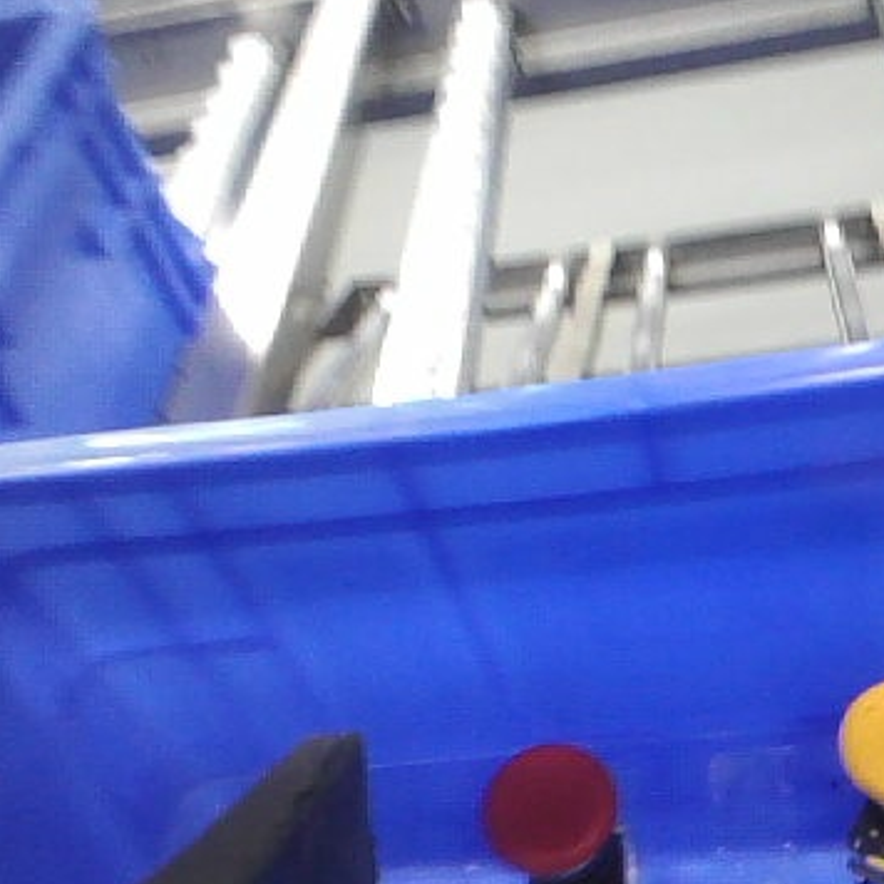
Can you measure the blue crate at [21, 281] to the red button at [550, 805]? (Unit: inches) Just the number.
12.4
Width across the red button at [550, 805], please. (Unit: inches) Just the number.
1.5
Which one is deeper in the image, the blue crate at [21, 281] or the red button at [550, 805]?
blue crate
